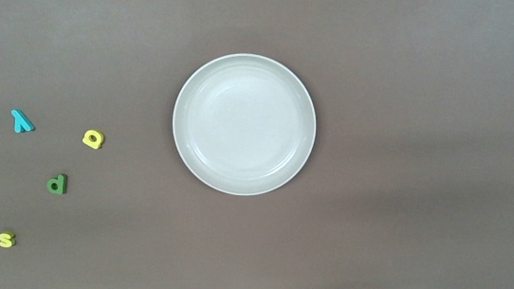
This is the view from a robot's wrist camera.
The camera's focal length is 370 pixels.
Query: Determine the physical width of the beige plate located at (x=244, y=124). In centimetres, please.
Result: 20.0 centimetres.
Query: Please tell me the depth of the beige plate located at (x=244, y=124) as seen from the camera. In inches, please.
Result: 20.8 inches.
